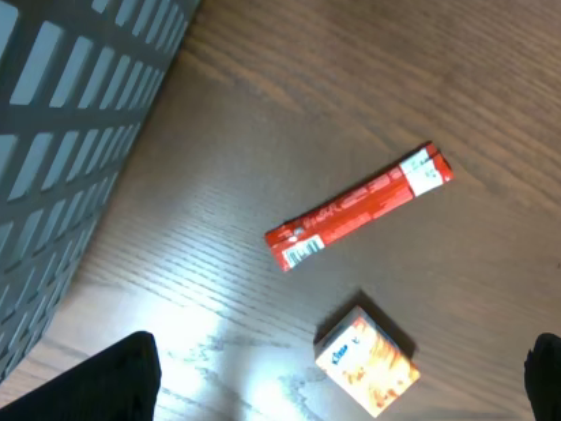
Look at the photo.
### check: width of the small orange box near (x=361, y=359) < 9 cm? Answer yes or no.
Yes.

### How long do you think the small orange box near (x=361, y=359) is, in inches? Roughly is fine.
My estimate is 3 in.

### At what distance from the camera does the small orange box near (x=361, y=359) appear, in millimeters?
The camera is 356 mm from the small orange box near (x=361, y=359).

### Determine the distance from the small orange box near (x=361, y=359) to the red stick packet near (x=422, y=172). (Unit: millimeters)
Roughly 158 mm.

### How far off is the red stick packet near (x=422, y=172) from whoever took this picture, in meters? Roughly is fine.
It's 0.36 m away.

